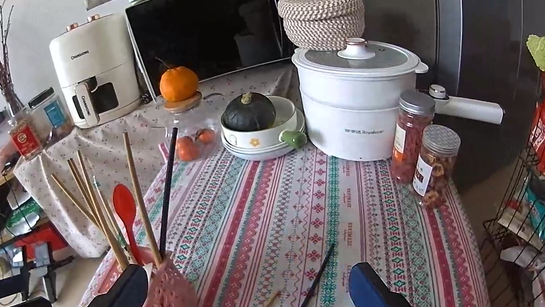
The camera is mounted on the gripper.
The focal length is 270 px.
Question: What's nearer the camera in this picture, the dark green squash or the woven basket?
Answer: the woven basket

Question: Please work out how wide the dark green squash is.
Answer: about 9.9 centimetres

